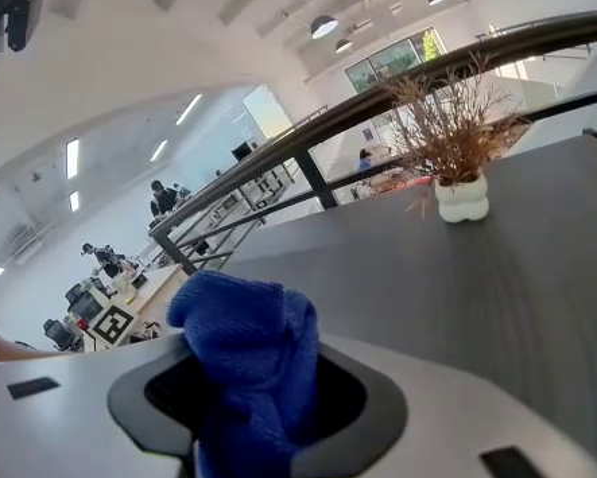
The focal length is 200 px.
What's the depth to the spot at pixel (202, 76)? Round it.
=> approx. 211 centimetres
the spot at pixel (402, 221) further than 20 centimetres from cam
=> yes
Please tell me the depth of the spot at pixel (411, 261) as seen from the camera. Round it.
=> approx. 35 centimetres
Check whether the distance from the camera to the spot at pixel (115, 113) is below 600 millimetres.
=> no
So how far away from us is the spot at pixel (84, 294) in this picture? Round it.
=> approx. 161 centimetres
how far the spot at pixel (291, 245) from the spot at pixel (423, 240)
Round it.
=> approx. 36 centimetres
